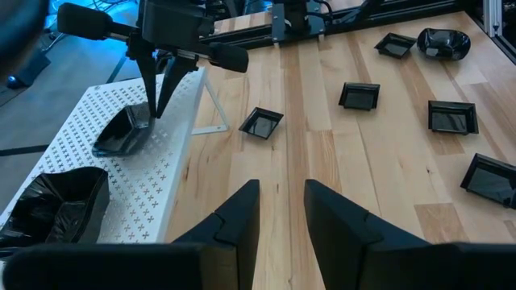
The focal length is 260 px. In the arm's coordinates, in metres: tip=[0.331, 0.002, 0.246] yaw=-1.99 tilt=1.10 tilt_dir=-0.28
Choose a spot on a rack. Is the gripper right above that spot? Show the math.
Rack: pixel (153, 173)
Where the gripper would land: below the image
Offset right in the image ≈ -0.164 m
Offset up in the image ≈ 0.115 m
Image right, in the arm's axes = (cos(yaw), sin(yaw)) = (cos(-1.99), sin(-1.99)) = (-0.407, -0.913)
Image up, in the arm's axes = (-sin(yaw), cos(yaw)) = (0.913, -0.407)
Move = offset right × image right + offset up × image up = -0.164 × (-0.407, -0.913) + 0.115 × (0.913, -0.407) = (0.172, 0.103) m
Goal = tip + move = (0.331, 0.002) + (0.172, 0.103) = (0.503, 0.105) m
Length of the move = √(0.172² + 0.103²) = 0.200 m
Lined up (within 0.02 m)? 0.200 ≥ 0.02, so no
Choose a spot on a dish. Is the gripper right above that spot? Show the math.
Dish: pixel (122, 133)
Where the gripper would land: below the image
Offset right in the image ≈ -0.207 m
Offset up in the image ≈ 0.167 m
Image right, in the arm's axes = (cos(yaw), sin(yaw)) = (cos(-1.99), sin(-1.99)) = (-0.407, -0.913)
Image up, in the arm's axes = (-sin(yaw), cos(yaw)) = (0.913, -0.407)
Move = offset right × image right + offset up × image up = -0.207 × (-0.407, -0.913) + 0.167 × (0.913, -0.407) = (0.237, 0.121) m
Goal = tip + move = (0.331, 0.002) + (0.237, 0.121) = (0.568, 0.123) m
Length of the move = √(0.237² + 0.121²) = 0.266 m
Lined up (within 0.02 m)? 0.266 ≥ 0.02, so no
